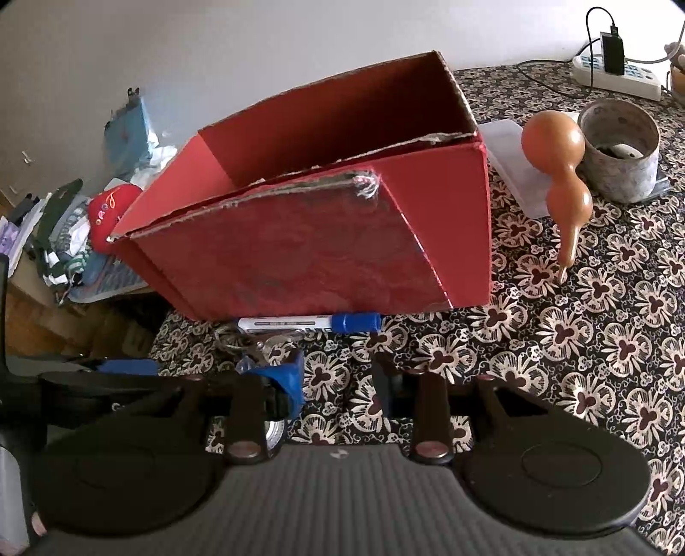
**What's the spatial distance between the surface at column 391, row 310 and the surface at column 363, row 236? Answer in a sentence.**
It's about 73 mm.

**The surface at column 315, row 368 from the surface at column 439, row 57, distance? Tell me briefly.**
Roughly 275 mm.

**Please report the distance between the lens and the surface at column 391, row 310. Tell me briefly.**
225 mm.

